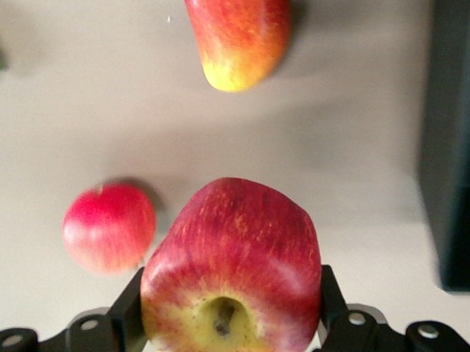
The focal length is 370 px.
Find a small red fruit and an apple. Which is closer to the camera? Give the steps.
Small red fruit: pixel (110, 221), depth ≈ 30.4 cm
Apple: pixel (230, 293), depth ≈ 12.2 cm
Compare the depths: 12.2 < 30.4
Closer: apple
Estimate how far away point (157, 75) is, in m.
0.289
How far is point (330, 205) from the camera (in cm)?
33.6
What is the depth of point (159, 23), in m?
0.268
